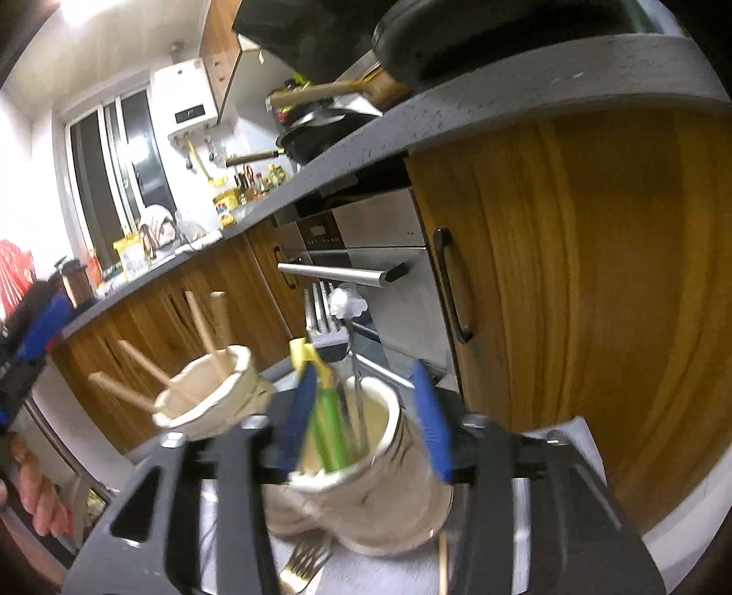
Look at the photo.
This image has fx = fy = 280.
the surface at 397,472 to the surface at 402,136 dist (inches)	10.7
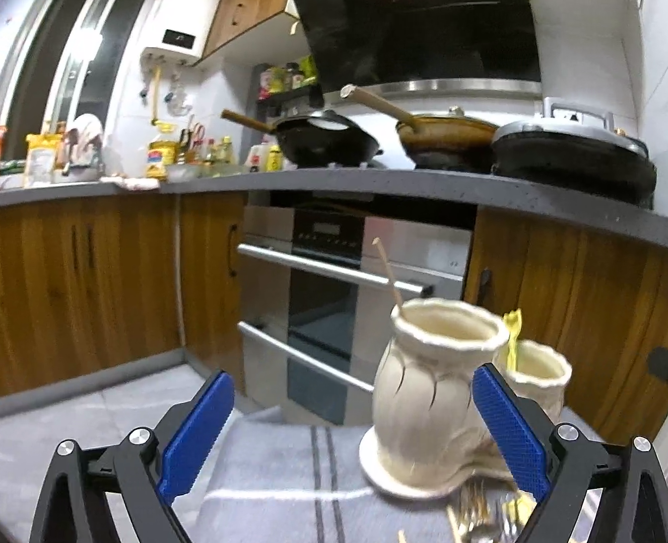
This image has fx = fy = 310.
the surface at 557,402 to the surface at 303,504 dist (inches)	8.5
